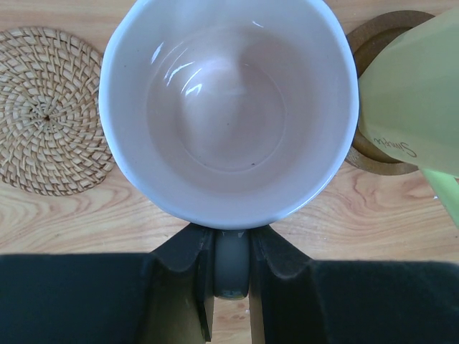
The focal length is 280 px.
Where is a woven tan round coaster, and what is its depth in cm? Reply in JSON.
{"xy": [54, 152], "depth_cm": 18.5}
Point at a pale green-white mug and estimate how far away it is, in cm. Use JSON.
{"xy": [409, 86], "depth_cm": 11.9}
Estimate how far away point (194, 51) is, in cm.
12.1
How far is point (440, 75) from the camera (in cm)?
10.2
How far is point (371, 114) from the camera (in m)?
0.156
